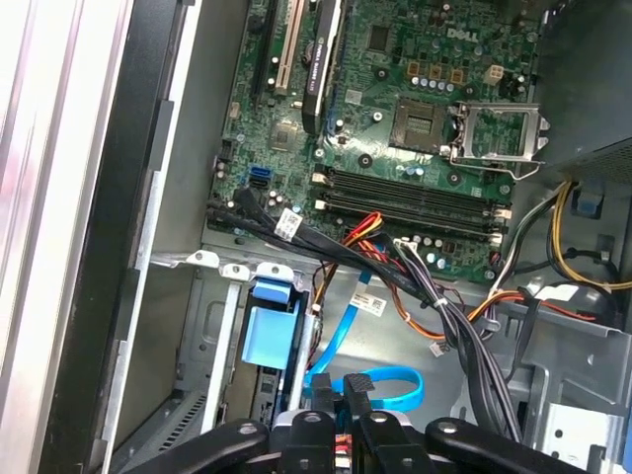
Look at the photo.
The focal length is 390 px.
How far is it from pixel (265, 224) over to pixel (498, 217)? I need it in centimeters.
Approx. 18.8 centimeters
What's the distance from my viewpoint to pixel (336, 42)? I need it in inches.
Approx. 10.2 inches
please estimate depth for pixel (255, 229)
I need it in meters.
Approx. 0.265 meters
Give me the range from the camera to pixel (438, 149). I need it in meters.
Approx. 0.322 meters
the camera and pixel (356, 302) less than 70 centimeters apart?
Yes
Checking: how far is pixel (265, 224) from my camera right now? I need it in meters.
Approx. 0.261 meters
